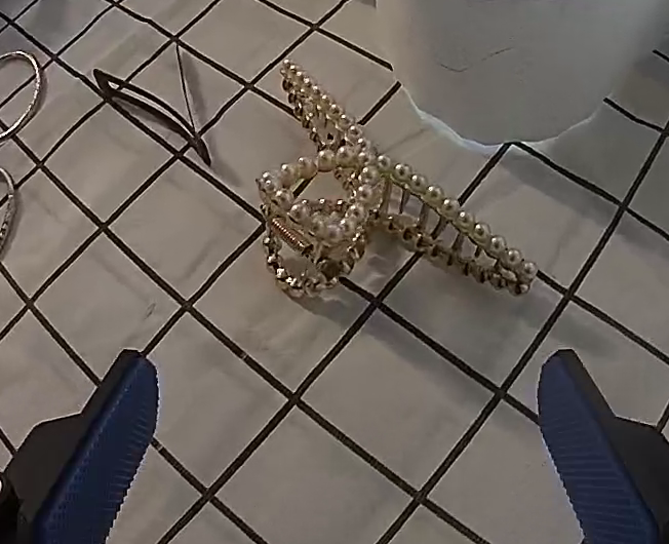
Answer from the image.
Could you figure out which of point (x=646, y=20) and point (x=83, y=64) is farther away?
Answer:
Point (x=83, y=64)
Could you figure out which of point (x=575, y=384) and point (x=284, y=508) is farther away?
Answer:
Point (x=284, y=508)
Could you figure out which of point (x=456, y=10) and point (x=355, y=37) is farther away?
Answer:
Point (x=355, y=37)
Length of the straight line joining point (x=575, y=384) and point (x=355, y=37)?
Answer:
7.2in
